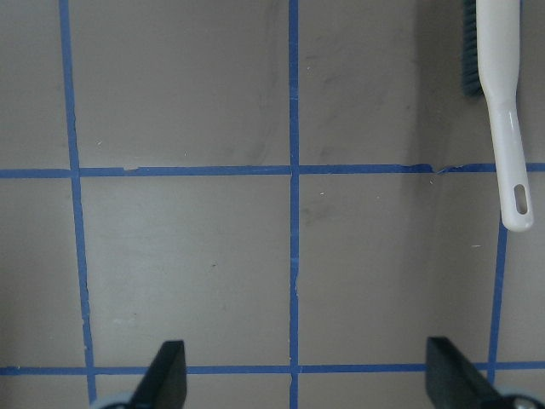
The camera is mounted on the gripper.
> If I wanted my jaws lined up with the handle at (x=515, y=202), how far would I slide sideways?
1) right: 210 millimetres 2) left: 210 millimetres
1
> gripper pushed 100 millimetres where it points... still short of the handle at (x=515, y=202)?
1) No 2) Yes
2
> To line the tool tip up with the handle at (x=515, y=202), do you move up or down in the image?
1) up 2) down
1
